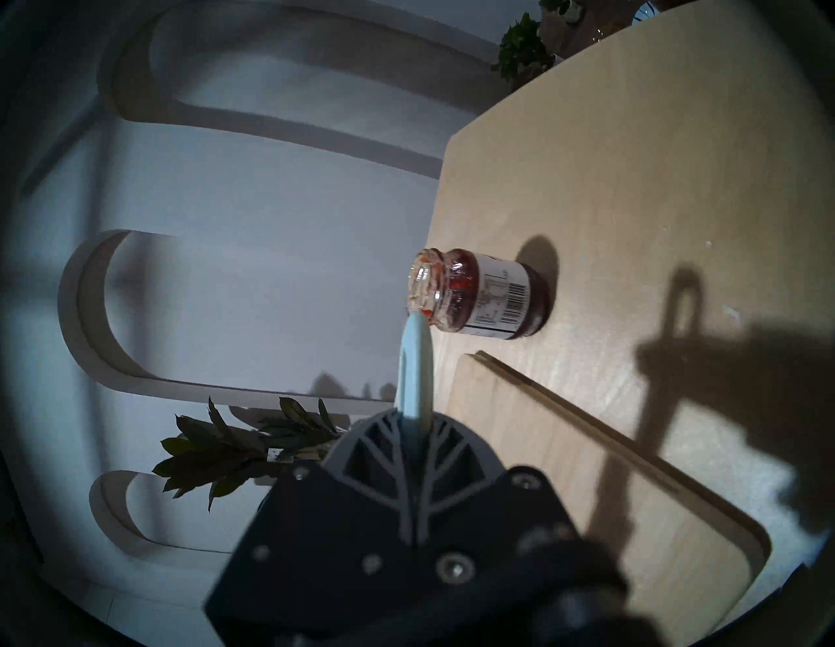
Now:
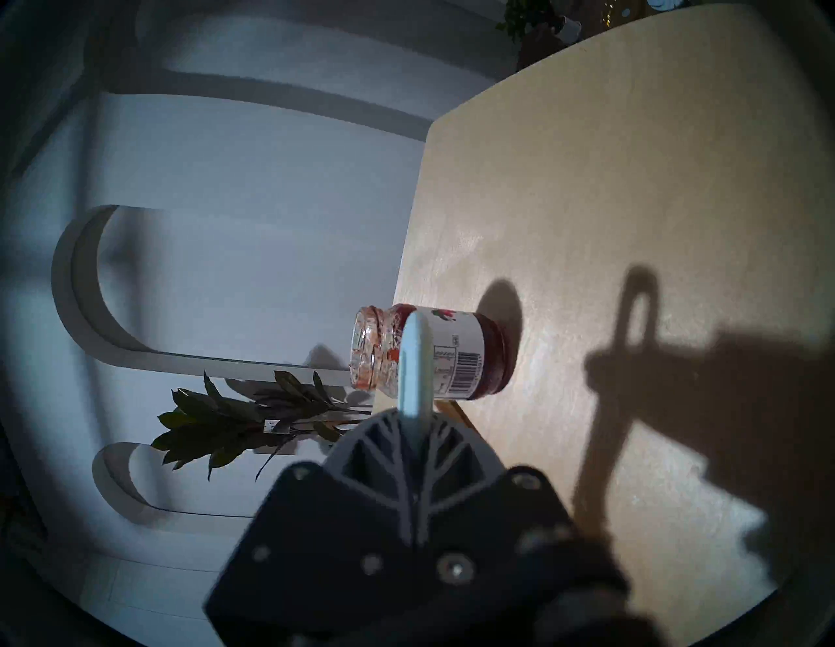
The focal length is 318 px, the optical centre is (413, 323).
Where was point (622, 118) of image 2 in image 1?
[624, 94]
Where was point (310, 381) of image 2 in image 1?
[314, 409]
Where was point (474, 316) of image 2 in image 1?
[516, 262]
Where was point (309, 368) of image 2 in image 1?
[314, 396]
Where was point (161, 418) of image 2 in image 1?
[164, 443]
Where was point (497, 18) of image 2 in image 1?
[491, 60]
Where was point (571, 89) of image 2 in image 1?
[582, 83]
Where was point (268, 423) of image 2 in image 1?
[271, 452]
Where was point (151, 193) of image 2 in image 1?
[165, 219]
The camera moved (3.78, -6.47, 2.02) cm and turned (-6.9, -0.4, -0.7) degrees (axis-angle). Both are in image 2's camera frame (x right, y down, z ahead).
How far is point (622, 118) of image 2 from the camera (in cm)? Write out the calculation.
Same point in image 1: (624, 94)
Lens distortion: too large to triangulate
Depth by eye ≈ 12.5 cm
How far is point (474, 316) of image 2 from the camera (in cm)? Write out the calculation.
Same point in image 1: (516, 262)
Lens distortion: small
Corrected for the turn = (516, 262) rotated by (6.9, 0.4, 0.7) degrees = (523, 222)
Parallax in y = 222 - 316 = -94 px
Pixels from centre = 222 - 323 = -101 px
Depth = (focal length × move down - pixels from centre × move ahead) / parallax = (318 × (-6.47) - (-101) × 2.02) / (-94) = (-2057.46 - (-204.02)) / (-94) = -1853.44 / (-94) = 19.7 cm
